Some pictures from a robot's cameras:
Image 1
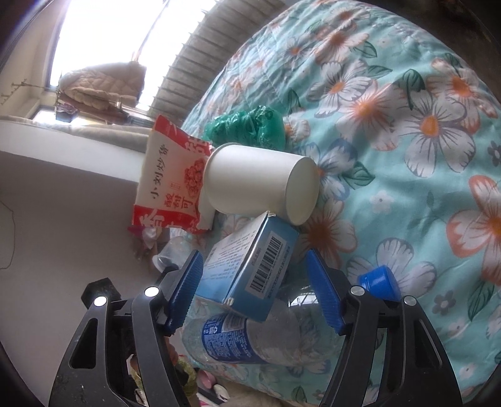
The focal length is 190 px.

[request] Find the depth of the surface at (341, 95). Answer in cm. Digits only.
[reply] 14.7
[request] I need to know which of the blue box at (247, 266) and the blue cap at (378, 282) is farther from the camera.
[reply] blue box
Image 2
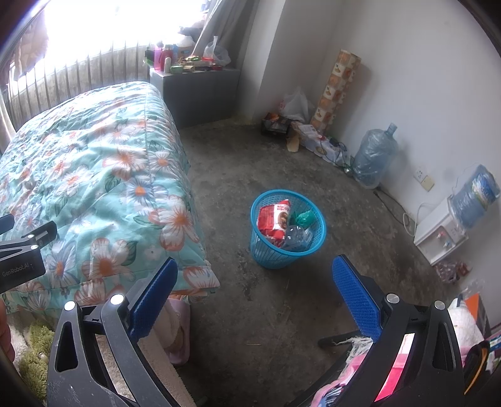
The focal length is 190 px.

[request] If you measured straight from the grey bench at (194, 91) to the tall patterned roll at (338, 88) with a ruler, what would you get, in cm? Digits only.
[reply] 99.6
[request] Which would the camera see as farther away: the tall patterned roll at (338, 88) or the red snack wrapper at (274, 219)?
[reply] tall patterned roll
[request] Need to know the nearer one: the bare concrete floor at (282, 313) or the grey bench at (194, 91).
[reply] bare concrete floor
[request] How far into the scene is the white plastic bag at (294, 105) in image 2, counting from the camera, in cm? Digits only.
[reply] 136.7
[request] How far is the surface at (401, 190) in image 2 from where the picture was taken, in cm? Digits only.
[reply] 119.7
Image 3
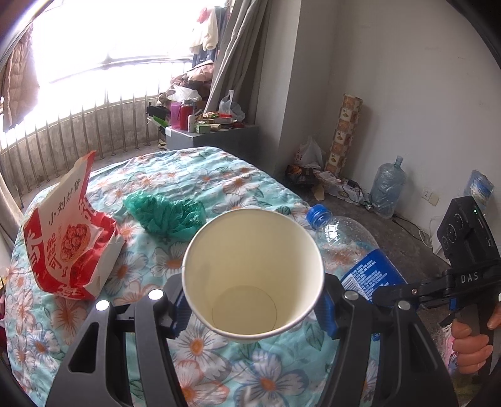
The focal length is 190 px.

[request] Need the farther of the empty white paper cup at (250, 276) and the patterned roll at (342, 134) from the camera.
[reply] patterned roll
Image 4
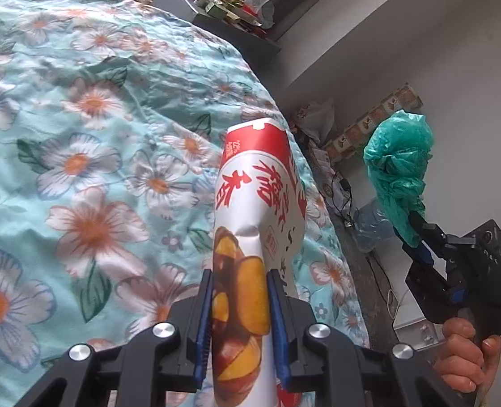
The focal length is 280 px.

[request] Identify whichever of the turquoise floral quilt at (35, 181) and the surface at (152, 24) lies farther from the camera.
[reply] surface at (152, 24)
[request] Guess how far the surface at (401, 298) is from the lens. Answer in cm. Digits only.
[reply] 165.6
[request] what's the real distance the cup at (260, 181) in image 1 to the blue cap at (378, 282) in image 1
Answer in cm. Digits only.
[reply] 10.2
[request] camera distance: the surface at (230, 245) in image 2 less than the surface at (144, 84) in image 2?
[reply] no
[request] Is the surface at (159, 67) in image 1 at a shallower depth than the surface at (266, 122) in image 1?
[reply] no
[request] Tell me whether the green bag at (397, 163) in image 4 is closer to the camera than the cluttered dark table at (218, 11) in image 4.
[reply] yes
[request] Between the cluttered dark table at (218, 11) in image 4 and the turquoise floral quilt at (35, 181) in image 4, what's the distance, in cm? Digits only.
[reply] 101.9
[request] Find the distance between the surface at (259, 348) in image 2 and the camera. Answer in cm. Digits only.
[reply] 52.0
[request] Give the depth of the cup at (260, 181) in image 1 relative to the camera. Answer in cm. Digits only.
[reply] 13.8
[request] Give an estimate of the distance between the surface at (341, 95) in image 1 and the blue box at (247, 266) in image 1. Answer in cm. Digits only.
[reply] 16.9
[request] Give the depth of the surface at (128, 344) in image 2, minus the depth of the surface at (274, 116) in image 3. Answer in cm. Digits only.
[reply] -127.7
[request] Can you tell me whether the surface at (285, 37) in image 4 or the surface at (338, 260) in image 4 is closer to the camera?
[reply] surface at (338, 260) in image 4
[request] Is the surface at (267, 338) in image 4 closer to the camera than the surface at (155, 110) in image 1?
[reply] yes
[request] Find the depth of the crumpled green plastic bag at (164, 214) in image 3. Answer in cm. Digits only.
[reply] 24.0
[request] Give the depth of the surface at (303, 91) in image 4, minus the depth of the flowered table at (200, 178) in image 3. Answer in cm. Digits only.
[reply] 109.1
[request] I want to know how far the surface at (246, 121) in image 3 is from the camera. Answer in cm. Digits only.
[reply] 147.3
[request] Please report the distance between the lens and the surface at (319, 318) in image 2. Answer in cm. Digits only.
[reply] 62.2
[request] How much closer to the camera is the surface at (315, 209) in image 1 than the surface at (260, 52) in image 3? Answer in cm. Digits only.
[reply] 95.8
